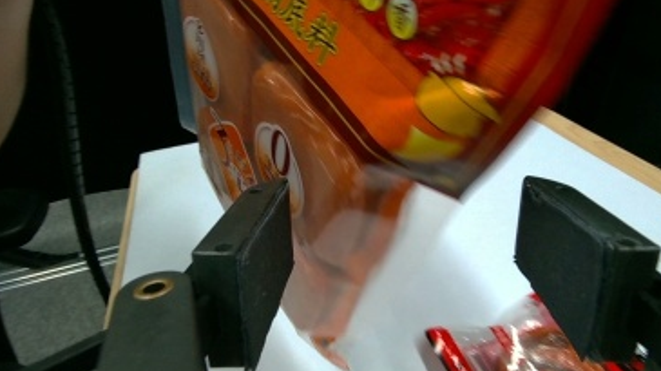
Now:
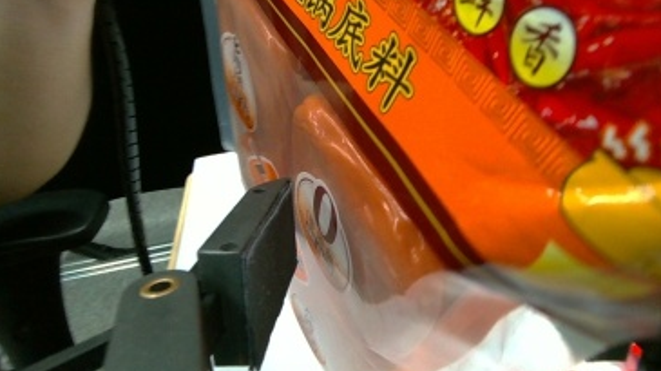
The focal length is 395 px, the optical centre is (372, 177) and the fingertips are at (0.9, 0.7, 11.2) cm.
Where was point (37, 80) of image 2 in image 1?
out of view
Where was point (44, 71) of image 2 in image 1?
out of view
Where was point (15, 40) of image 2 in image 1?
out of view
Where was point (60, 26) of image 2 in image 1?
[4, 7]
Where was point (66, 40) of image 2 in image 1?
[7, 21]
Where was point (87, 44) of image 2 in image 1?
[27, 24]
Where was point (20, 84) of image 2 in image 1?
out of view
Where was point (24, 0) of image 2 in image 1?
out of view
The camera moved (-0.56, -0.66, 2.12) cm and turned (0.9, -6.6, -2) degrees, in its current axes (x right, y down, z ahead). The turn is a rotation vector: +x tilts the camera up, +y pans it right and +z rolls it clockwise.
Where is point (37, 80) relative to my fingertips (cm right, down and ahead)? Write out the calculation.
Same point in image 1: out of view, so can't triangulate
Depth ≈ 23.6 cm
Right of the camera ≈ -20.3 cm
Down from the camera ≈ -5.9 cm
Offset = (right, down, depth) - fingertips = (-20.3, -5.9, 23.6) - (0.9, 0.7, 11.2) = (-21.2, -6.6, 12.4) cm
Between the fingers? no
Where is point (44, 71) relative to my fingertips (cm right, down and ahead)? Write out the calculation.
Same point in image 1: out of view, so can't triangulate
Depth ≈ 23.2 cm
Right of the camera ≈ -19.5 cm
Down from the camera ≈ -6.3 cm
Offset = (right, down, depth) - fingertips = (-19.5, -6.3, 23.2) - (0.9, 0.7, 11.2) = (-20.4, -7.0, 12.0) cm
Between the fingers? no
